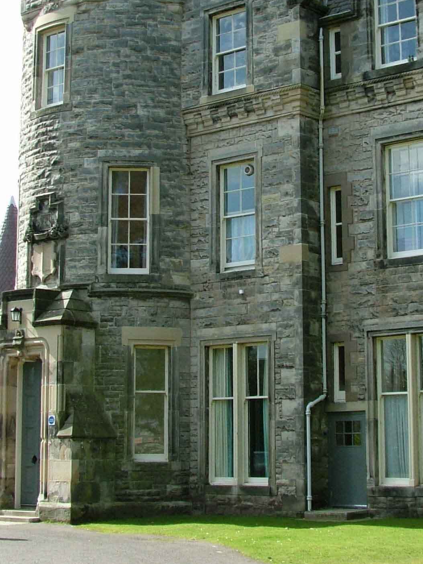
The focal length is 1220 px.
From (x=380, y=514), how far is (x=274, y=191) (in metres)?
6.89

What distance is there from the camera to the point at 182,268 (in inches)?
1070

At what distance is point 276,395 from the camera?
82.7 feet

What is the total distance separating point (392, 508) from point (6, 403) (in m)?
8.87

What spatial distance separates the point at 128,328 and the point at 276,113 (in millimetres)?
5629

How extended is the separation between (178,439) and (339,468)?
3.63 meters

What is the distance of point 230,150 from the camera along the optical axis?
26635 mm

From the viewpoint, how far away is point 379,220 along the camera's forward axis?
2471cm

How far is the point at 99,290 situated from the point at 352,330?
5.59m

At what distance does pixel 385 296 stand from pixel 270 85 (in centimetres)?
522

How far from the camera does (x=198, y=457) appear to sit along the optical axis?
2673 cm

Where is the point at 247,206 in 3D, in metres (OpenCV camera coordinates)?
(0.78, -1.65, 26.52)

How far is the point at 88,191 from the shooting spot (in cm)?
2710

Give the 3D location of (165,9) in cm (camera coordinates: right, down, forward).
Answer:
(-106, -626, 2774)

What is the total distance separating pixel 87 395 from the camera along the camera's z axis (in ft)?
85.2

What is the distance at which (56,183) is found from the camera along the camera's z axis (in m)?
27.5

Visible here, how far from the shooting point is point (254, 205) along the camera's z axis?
86.1 ft

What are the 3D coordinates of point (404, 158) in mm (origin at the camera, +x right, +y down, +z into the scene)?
(3923, -2500, 24650)
